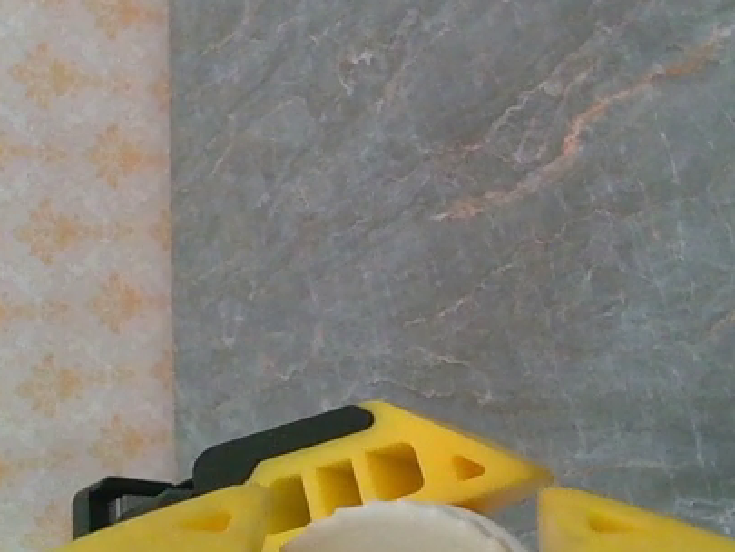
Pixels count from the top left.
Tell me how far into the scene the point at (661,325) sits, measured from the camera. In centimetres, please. About 29.4 centimetres
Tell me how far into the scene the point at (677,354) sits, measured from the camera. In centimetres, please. About 28.9 centimetres
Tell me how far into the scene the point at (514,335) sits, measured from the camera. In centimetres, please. About 35.7 centimetres
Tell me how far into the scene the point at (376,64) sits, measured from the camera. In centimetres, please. About 43.0 centimetres
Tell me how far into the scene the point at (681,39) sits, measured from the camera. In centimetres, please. About 27.8 centimetres
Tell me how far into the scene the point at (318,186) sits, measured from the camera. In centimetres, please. About 48.6 centimetres
